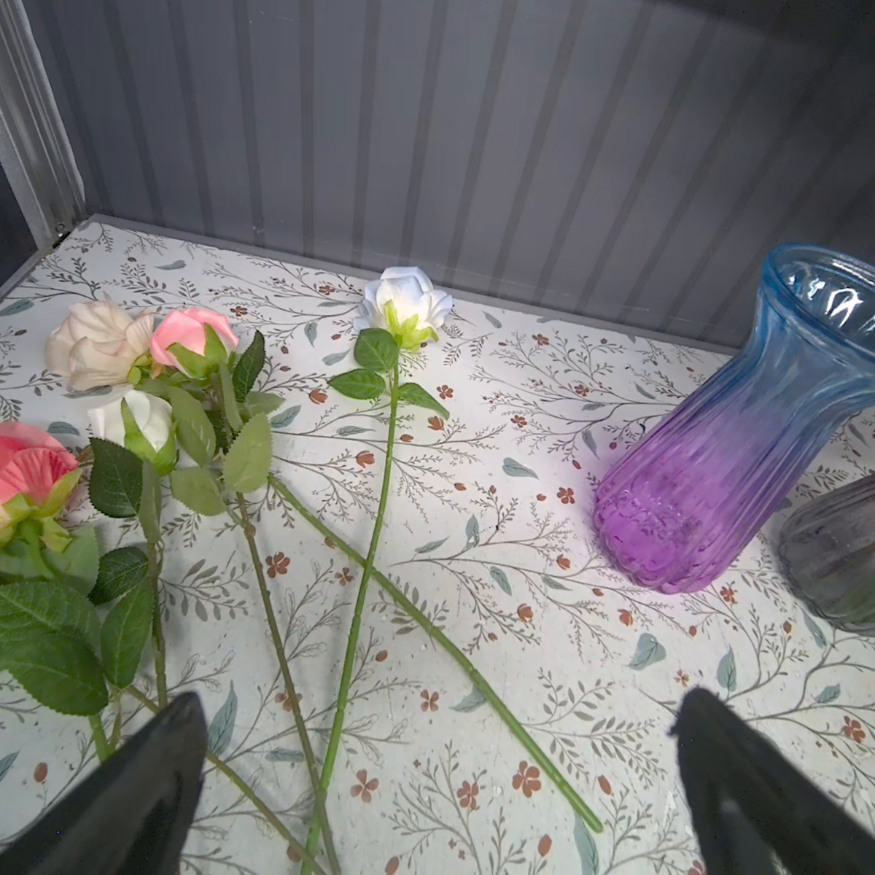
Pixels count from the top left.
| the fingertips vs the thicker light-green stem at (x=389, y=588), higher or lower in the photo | Lower |
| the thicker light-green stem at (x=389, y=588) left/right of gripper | Left |
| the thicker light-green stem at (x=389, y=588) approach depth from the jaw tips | 193 mm |
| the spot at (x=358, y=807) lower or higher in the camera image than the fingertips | Lower |
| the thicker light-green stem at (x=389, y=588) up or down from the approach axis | Down |
